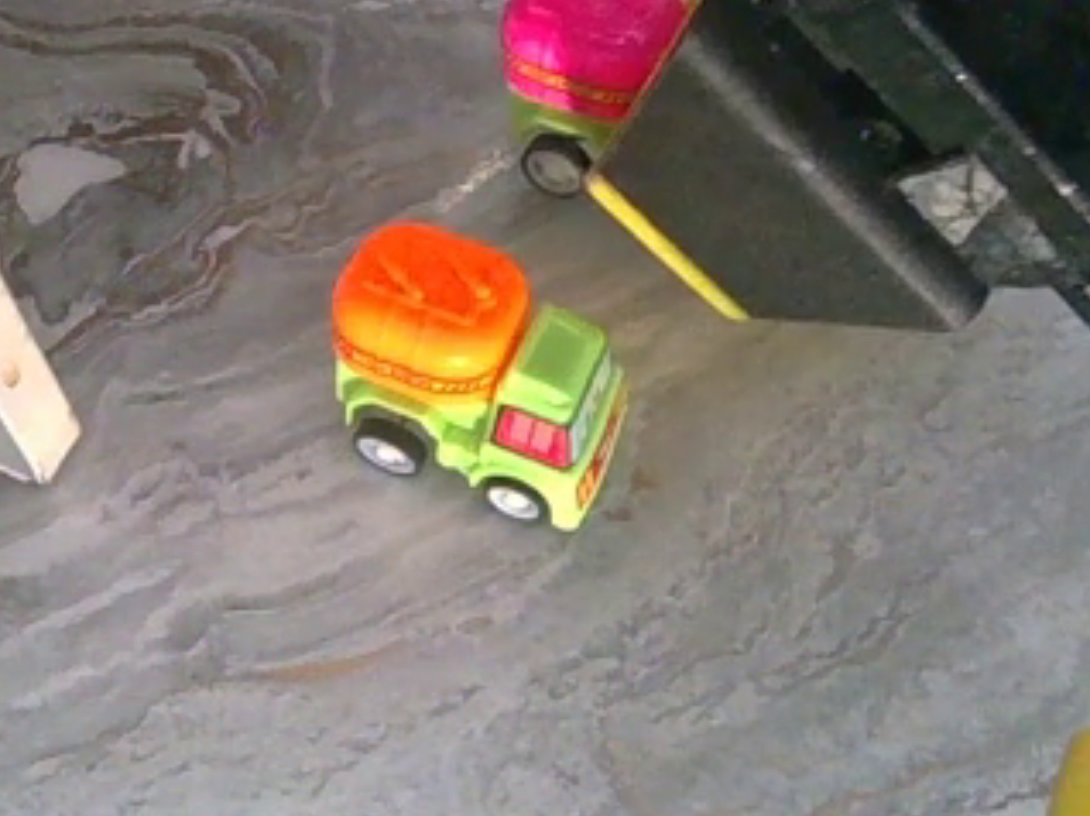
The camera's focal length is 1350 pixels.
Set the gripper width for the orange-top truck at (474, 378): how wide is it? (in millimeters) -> About 35 millimeters
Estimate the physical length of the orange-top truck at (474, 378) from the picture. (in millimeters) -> About 50 millimeters
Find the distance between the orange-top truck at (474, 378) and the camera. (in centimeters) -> About 20.8 centimeters
